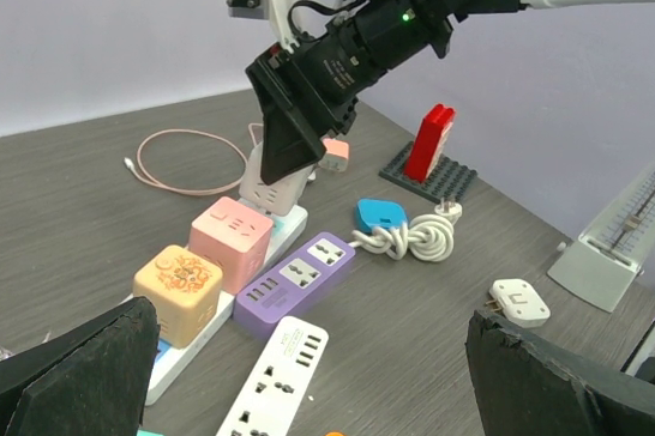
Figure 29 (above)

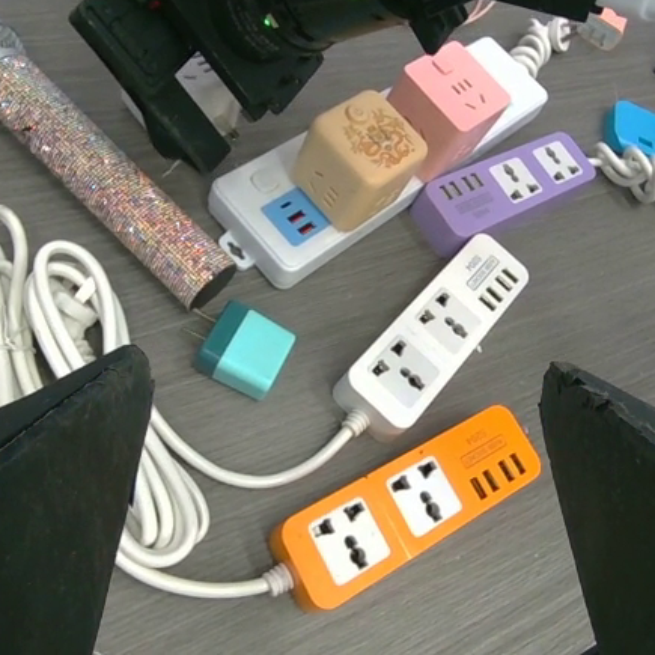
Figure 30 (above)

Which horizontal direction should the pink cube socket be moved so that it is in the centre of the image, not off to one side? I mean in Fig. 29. right
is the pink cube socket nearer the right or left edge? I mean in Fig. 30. right
